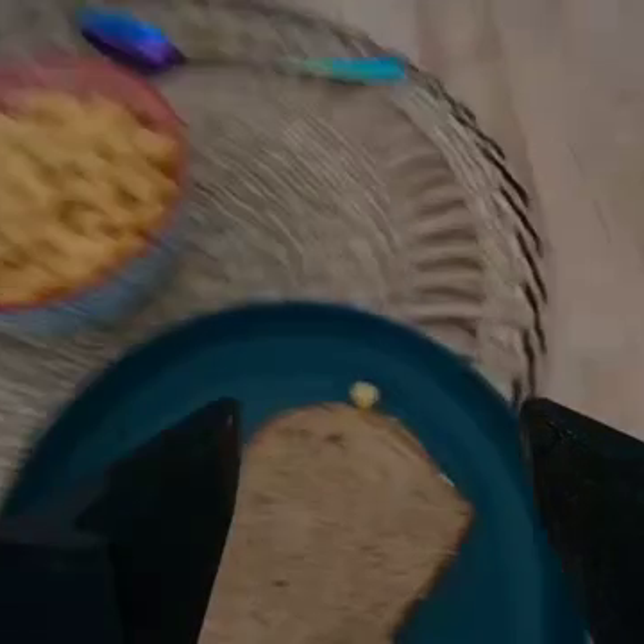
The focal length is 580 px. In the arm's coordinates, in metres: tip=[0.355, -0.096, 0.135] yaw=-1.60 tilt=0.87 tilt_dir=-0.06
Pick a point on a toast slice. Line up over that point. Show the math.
Toast slice: at (330, 523)
Where the gripper would land: (354, 538)
Error right in the picture ≈ -0.009 m
Error up in the picture ≈ 0.006 m
Picture right, in the arm's axes = (cos(yaw), sin(yaw)) = (cos(-1.60), sin(-1.60)) = (-0.029, -1.000)
Picture up, in the arm's axes = (-sin(yaw), cos(yaw)) = (1.000, -0.029)
Move = error right * picture right + error up * picture up = -0.009 * (-0.029, -1.000) + 0.006 * (1.000, -0.029) = (0.006, 0.009) m
Goal = tip + move = (0.355, -0.096) + (0.006, 0.009) = (0.361, -0.087) m
Length of the move = sqrt(0.006^2 + 0.009^2) = 0.011 m
Lined up to begin with (within 0.02 m)? 0.011 < 0.02, so yes
